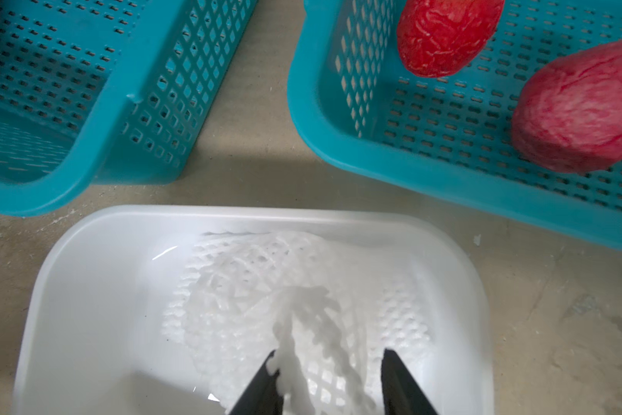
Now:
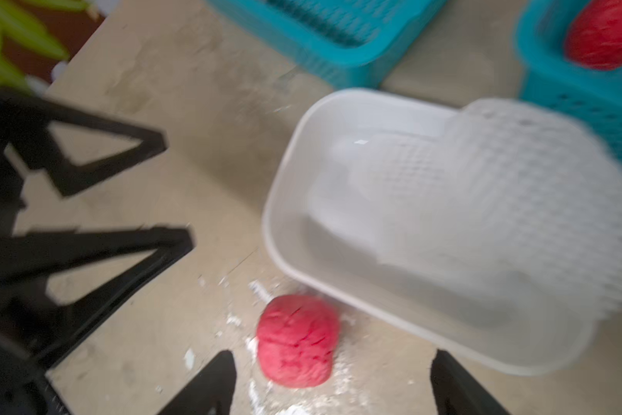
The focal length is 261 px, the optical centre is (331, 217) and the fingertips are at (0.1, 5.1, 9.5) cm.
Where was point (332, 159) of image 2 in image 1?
[148, 285]
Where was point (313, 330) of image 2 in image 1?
out of view
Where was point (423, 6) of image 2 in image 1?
[140, 79]
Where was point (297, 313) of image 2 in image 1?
out of view
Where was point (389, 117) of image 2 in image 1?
[185, 225]
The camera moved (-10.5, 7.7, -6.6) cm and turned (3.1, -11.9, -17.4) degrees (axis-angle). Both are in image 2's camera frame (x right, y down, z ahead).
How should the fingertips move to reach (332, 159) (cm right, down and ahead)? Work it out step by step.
Match in image 1: (148, 285)
Lens distortion: small
Without the rotation = (148, 285) rotated by (-3.1, 11.9, 17.4) degrees = (206, 247)
Parallax in x = 206 - 332 = -126 px
Pixels from centre = 206 - 331 = -125 px
Depth = (focal length * move right - pixels from centre * move ahead) / parallax = (261 * (-10.5) - (-125) * (-6.6)) / (-126) = (-2740.5 - 825) / (-126) = -3565.5 / (-126) = 28.3 cm
Right of the camera: about 0.1 cm
Down from the camera: about -5.9 cm
From the fingertips = (right, down, depth) - fingertips = (0.1, -5.9, 28.3) - (0.1, 5.1, 9.5) = (0.0, -11.0, 18.8) cm
Is that point where the fingertips would close? no
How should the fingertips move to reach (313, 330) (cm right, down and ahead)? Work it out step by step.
Match in image 1: out of view, so can't triangulate
Depth by eye: about 20.2 cm
Right of the camera: about -1.4 cm
Down from the camera: about 8.2 cm
From the fingertips = (right, down, depth) - fingertips = (-1.4, 8.2, 20.2) - (0.1, 5.1, 9.5) = (-1.5, 3.1, 10.7) cm
Is that point where the fingertips would close? no
